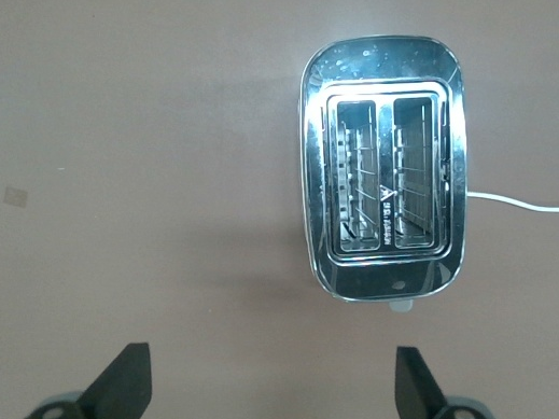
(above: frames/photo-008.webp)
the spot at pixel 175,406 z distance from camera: 62.1 centimeters
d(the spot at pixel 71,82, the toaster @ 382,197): 43.7 centimeters
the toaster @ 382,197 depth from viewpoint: 38.5 centimeters
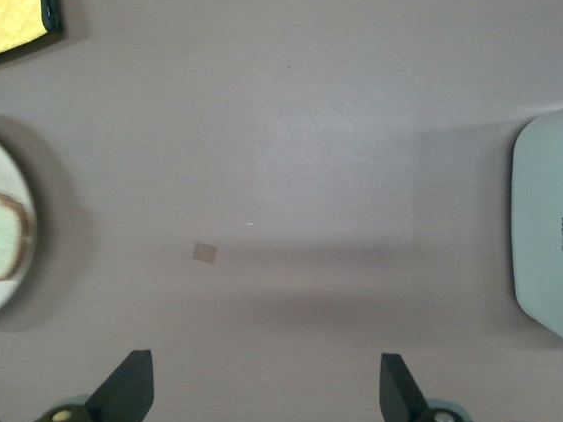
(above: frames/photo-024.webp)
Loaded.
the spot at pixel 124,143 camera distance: 52.2 centimeters
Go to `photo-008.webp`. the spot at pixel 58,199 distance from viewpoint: 58.1 centimeters
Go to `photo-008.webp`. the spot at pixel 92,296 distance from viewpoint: 60.0 centimeters
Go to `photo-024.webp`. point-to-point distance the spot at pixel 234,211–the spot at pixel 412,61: 29.0 centimeters
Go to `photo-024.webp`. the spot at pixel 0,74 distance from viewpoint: 53.9 centimeters
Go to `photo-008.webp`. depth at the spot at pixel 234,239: 58.2 centimeters
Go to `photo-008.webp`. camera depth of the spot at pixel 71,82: 55.8 centimeters
